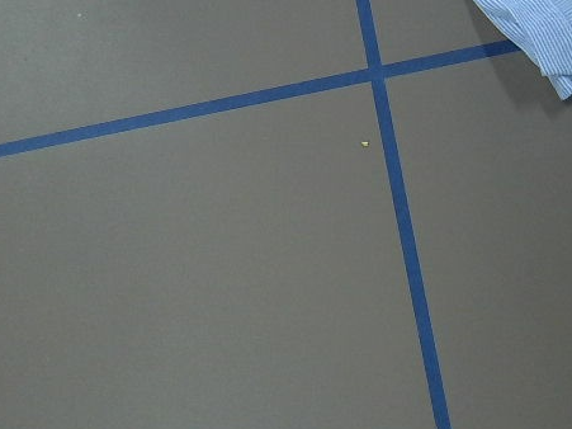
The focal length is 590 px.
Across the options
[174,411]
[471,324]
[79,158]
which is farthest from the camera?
[79,158]

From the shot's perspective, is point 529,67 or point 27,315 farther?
point 27,315

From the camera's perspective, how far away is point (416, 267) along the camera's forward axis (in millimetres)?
413

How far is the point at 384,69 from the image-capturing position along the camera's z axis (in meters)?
0.43

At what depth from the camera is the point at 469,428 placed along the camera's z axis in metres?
0.40

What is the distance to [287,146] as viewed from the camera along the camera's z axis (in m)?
0.44

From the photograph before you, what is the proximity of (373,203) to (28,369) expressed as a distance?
288 mm

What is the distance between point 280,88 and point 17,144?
0.697 ft

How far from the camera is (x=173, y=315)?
44.4 centimetres

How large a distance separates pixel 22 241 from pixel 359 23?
12.04 inches

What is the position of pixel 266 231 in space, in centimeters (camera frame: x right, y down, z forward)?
(-1.4, 1.3, 43.5)

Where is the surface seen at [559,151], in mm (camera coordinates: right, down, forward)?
(192, -44, 401)

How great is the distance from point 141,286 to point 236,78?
0.562 feet

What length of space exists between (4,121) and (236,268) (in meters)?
0.22

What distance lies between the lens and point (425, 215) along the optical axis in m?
0.41

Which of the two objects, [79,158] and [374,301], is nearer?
[374,301]

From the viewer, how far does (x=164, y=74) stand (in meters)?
0.46

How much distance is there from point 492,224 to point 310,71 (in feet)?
0.57

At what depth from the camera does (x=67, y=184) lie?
467 millimetres

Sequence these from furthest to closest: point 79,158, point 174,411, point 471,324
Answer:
point 79,158 > point 174,411 > point 471,324

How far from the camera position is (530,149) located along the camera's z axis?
0.40 m

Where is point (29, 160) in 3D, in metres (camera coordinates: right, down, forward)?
(-0.198, -0.042, 0.474)
